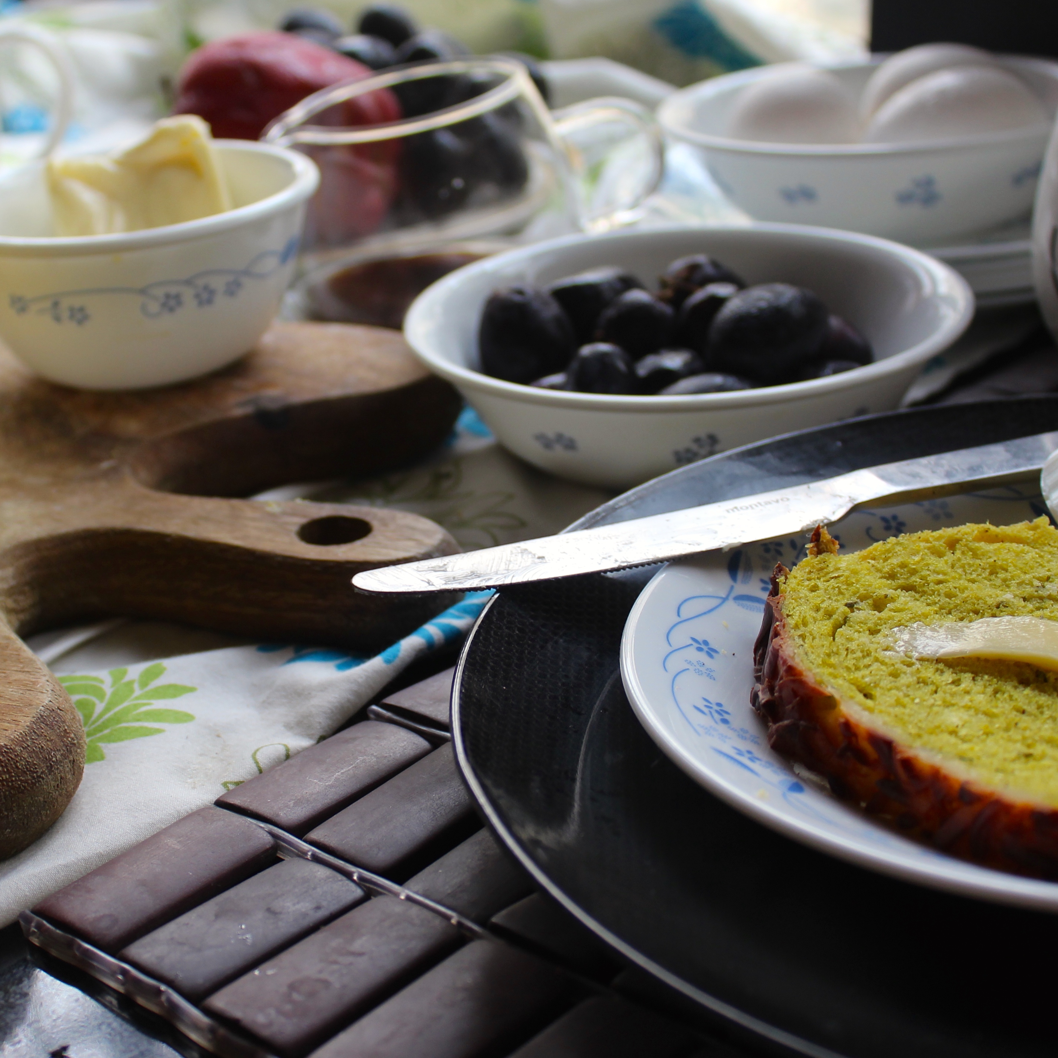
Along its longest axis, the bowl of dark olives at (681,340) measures 13.6 centimeters.
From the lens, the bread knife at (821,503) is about 36.7 centimeters away.
